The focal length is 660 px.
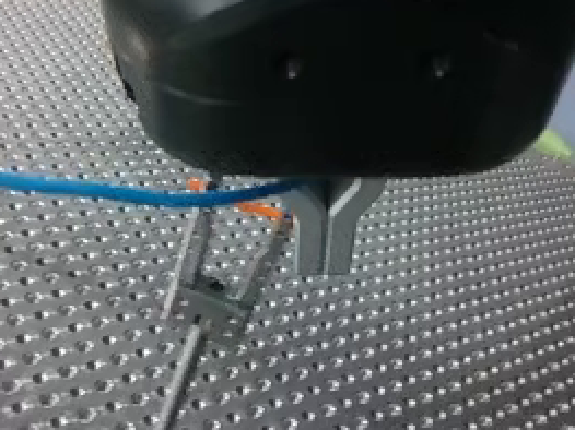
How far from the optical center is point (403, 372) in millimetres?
431

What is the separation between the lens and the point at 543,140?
900mm

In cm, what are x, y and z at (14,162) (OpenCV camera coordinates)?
(-19.6, -3.8, 47.3)

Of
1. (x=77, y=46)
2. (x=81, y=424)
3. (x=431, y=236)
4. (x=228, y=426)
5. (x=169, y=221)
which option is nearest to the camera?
(x=81, y=424)

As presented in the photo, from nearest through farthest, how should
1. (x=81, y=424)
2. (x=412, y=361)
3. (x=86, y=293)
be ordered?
(x=81, y=424), (x=86, y=293), (x=412, y=361)

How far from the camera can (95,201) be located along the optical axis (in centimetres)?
47.4

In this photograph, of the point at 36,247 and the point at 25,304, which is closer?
the point at 25,304

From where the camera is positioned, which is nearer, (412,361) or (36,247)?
(36,247)

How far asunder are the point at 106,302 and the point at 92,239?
0.191 feet

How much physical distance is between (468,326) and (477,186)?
24.8 centimetres

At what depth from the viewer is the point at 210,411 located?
354mm

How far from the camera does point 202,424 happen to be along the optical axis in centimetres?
34.6

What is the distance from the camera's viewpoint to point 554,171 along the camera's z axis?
816 mm

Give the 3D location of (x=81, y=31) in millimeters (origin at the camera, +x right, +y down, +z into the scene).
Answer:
(-216, -193, 694)

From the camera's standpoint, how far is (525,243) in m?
0.636

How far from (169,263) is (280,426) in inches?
5.39

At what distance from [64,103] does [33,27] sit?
0.496 feet

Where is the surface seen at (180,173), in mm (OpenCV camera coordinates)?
(-86, -33, 533)

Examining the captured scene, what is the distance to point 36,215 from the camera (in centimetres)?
43.5

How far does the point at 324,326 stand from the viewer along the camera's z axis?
445 mm

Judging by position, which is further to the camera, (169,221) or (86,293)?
(169,221)

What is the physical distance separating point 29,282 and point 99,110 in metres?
0.227

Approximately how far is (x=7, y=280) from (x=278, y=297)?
0.561 feet
